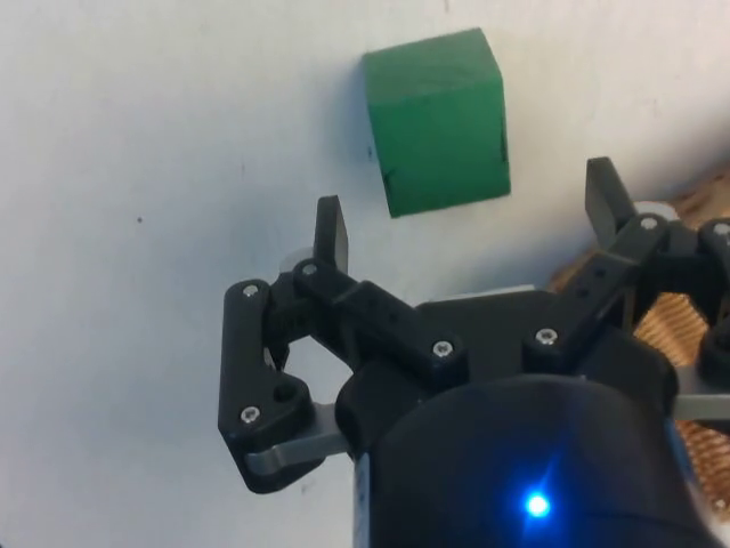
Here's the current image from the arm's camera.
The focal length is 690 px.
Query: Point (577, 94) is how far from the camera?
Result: 0.30 m.
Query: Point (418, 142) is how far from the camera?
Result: 0.26 m.
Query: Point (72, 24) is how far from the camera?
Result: 0.28 m.
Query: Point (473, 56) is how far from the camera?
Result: 0.26 m.
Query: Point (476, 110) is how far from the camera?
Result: 0.25 m.
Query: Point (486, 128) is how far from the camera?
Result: 0.25 m.
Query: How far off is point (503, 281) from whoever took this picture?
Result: 0.36 m.
